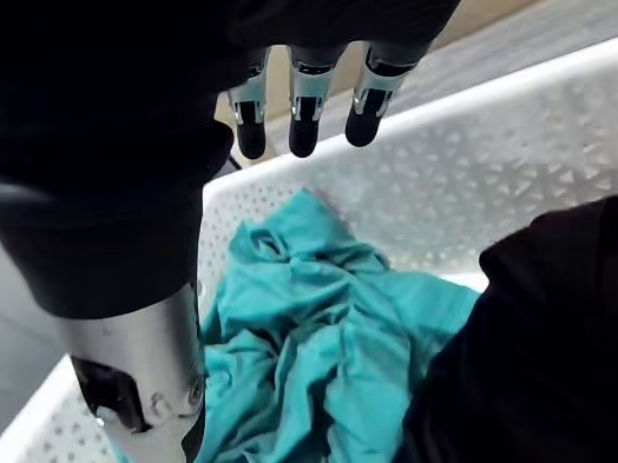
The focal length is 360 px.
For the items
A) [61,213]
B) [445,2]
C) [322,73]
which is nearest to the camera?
[61,213]

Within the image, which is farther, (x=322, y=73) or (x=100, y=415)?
(x=322, y=73)

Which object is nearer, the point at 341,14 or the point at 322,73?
the point at 341,14

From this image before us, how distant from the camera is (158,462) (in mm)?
69

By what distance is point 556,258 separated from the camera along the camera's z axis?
0.437ft

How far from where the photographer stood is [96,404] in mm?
60

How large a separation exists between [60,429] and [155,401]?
0.674 feet

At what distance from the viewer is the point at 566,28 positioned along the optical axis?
23.4 centimetres

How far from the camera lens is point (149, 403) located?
0.196 feet

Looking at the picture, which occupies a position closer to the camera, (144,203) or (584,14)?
(144,203)

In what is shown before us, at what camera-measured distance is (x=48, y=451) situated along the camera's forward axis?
0.635 feet

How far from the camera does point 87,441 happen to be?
0.21 meters

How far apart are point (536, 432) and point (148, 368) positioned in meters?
0.12

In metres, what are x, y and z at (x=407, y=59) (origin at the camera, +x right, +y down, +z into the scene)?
(0.026, -0.047, 0.101)

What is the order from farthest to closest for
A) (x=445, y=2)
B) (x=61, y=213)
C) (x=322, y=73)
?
1. (x=322, y=73)
2. (x=445, y=2)
3. (x=61, y=213)

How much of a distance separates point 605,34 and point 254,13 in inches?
10.78

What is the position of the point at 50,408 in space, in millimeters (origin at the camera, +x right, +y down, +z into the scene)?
(-155, 106, 199)

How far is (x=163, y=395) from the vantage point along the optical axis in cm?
6.0

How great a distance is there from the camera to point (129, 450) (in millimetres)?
65

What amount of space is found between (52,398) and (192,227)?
226 millimetres

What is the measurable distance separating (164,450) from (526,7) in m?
0.28

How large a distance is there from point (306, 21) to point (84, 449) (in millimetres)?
261

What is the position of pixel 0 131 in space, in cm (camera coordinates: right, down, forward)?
(-3.5, -1.1, 3.8)
